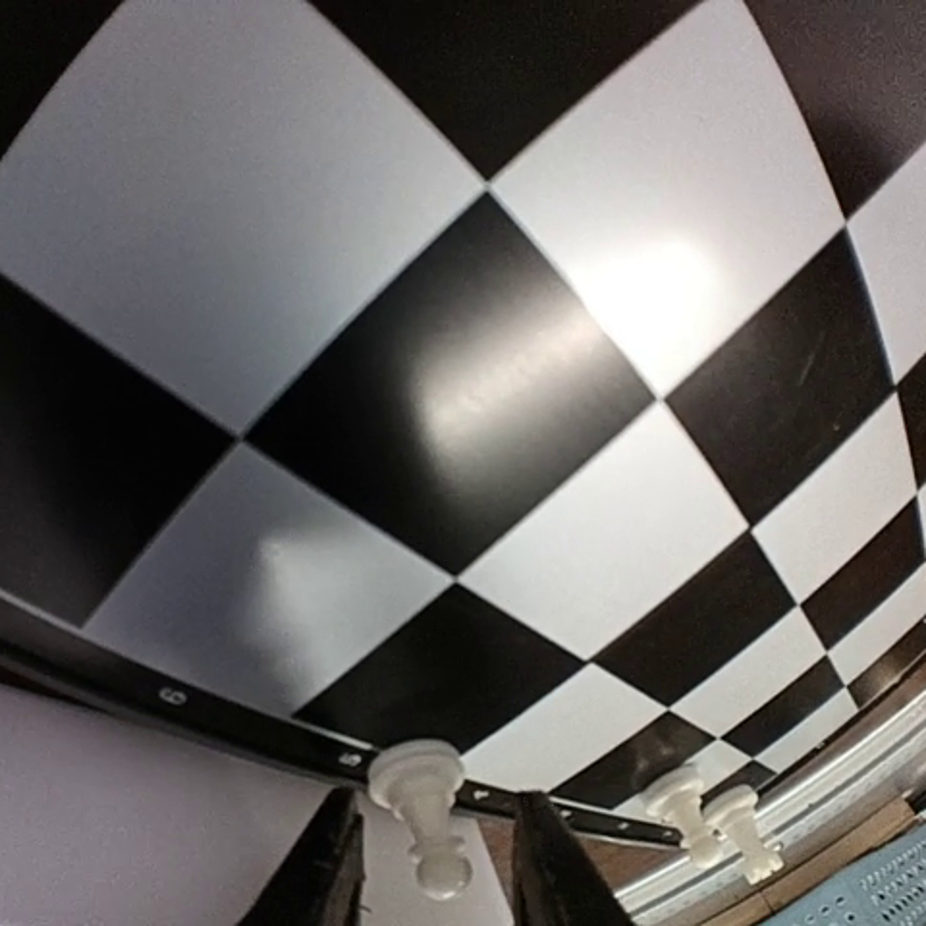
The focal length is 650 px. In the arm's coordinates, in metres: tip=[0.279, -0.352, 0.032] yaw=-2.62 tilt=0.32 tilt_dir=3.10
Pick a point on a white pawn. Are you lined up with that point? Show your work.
White pawn: at (417, 776)
Where the gripper would land: (439, 820)
Error right in the picture ≈ -0.002 m
Error up in the picture ≈ 0.006 m
Picture right, in the arm's axes = (cos(yaw), sin(yaw)) = (cos(-2.62), sin(-2.62)) = (-0.867, -0.498)
Picture up, in the arm's axes = (-sin(yaw), cos(yaw)) = (0.498, -0.867)
Move = error right × picture right + error up × picture up = -0.002 × (-0.867, -0.498) + 0.006 × (0.498, -0.867) = (0.005, -0.004) m
Goal = tip + move = (0.279, -0.352) + (0.005, -0.004) = (0.284, -0.356) m
Length of the move = √(0.005² + (-0.004)²) = 0.006 m
Lined up (within 0.02 m)? 0.006 < 0.02, so yes
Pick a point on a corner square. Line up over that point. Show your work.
Corner square: at (18, 452)
Where the gripper would land: (439, 820)
Error right in the picture ≈ -0.039 m
Error up in the picture ≈ 0.069 m
Picture right, in the arm's axes = (cos(yaw), sin(yaw)) = (cos(-2.62), sin(-2.62)) = (-0.867, -0.498)
Picture up, in the arm's axes = (-sin(yaw), cos(yaw)) = (0.498, -0.867)
Move = error right × picture right + error up × picture up = -0.039 × (-0.867, -0.498) + 0.069 × (0.498, -0.867) = (0.068, -0.040) m
Goal = tip + move = (0.279, -0.352) + (0.068, -0.040) = (0.347, -0.392) m
Length of the move = √(0.068² + (-0.040)²) = 0.079 m
Lined up before moving (within 0.02 m)? 0.079 ≥ 0.02, so no
